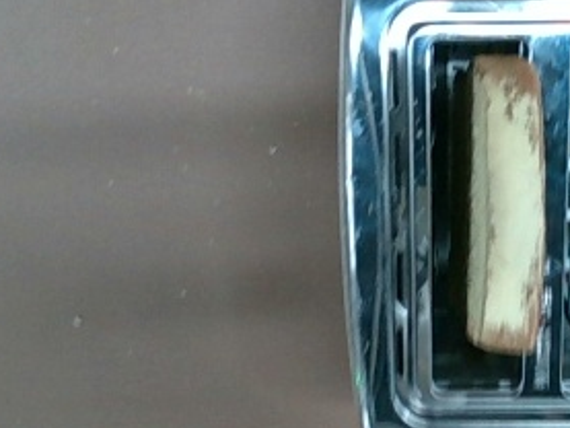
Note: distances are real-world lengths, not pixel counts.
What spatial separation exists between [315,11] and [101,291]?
0.223 metres

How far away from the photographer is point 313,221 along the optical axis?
0.493m

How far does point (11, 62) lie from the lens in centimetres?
50.6

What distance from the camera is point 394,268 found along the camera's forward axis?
307mm

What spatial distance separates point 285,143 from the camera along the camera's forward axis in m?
0.485

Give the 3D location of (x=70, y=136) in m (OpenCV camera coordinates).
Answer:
(-0.128, -0.047, 0.509)

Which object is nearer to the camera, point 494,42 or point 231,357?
point 494,42

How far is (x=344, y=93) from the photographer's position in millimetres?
298

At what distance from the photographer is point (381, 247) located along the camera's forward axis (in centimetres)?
30.5

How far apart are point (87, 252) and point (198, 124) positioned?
0.111 meters

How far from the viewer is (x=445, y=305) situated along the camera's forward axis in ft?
1.029

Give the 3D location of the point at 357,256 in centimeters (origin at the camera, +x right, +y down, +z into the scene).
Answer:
(2.8, 1.6, 30.8)

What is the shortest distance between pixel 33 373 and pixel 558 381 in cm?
36.9

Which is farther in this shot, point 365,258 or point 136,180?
point 136,180

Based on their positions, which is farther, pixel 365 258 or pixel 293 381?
pixel 293 381

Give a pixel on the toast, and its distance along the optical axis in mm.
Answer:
(505, 204), 251 mm

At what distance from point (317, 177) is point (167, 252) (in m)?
0.107

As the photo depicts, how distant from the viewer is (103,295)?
1.737ft
